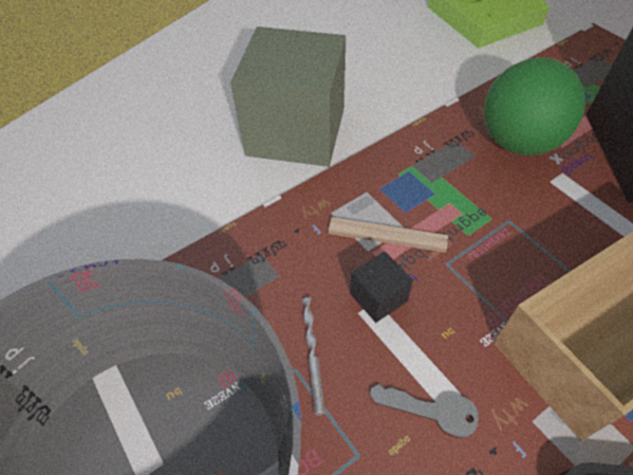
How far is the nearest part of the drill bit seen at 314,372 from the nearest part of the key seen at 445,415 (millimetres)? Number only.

22

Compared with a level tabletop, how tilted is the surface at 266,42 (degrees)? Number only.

0

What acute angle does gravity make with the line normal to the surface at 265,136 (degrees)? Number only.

90

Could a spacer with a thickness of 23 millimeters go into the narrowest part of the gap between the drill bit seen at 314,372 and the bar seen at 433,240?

Yes

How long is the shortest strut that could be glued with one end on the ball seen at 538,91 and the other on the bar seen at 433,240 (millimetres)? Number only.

72

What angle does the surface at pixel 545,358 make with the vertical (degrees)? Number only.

0

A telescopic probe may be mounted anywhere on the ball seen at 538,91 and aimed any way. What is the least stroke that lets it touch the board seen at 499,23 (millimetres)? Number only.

81

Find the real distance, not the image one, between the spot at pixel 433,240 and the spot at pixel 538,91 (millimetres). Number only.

100

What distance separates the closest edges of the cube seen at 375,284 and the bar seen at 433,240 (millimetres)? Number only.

21

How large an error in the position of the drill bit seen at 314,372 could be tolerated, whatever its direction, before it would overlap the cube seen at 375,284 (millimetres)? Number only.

21

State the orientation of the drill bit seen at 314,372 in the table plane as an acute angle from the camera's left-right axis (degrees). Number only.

84

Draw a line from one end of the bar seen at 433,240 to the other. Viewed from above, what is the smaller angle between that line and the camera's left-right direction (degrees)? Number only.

12

